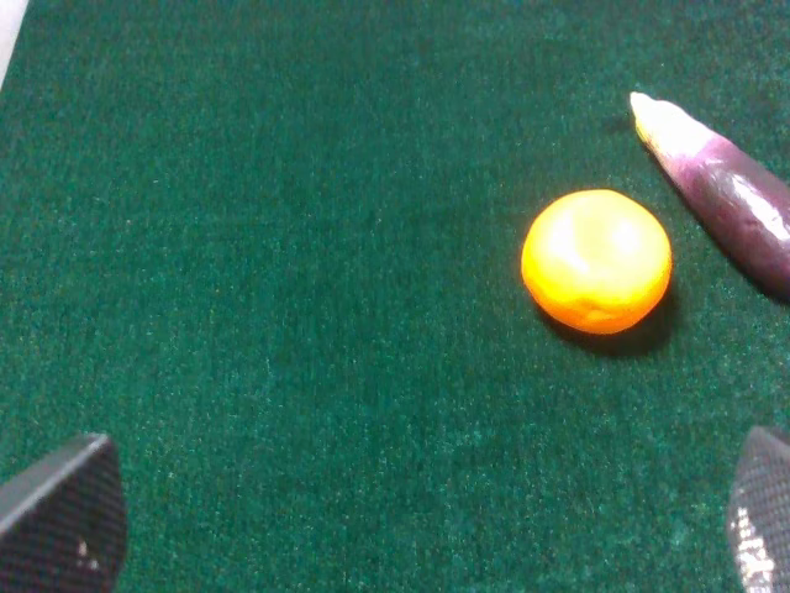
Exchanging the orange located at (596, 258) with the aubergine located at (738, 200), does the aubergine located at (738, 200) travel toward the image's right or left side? left
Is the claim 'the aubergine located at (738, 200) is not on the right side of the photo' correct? no
